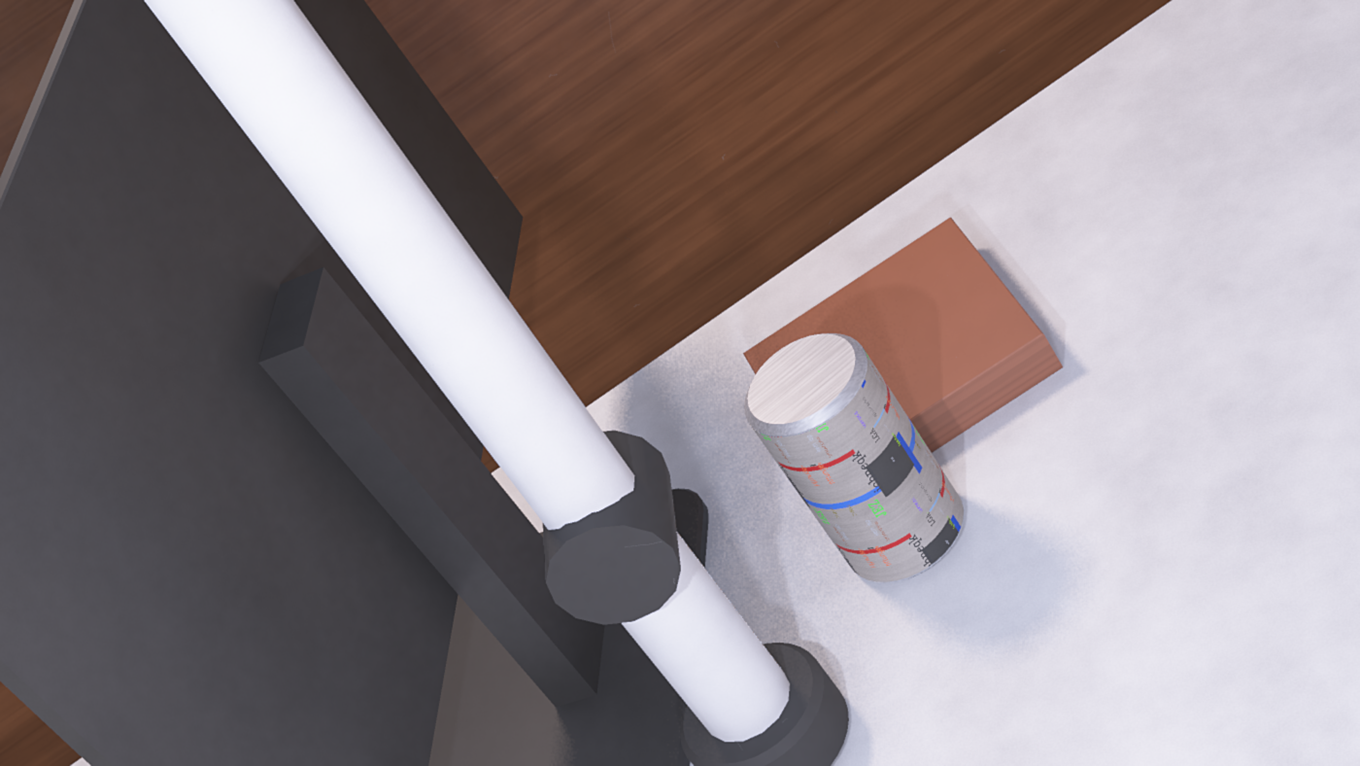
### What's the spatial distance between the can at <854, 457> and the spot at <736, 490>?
~0.18 metres.

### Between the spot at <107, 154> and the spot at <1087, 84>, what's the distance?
~0.62 metres.

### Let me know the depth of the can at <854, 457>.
~1.20 metres.

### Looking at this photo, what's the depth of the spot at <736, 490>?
~1.37 metres.

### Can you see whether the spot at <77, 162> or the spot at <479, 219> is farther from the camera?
The spot at <479, 219>.

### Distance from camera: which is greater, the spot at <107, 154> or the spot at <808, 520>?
The spot at <808, 520>.

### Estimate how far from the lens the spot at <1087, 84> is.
~1.47 metres.

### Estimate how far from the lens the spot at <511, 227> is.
~1.45 metres.

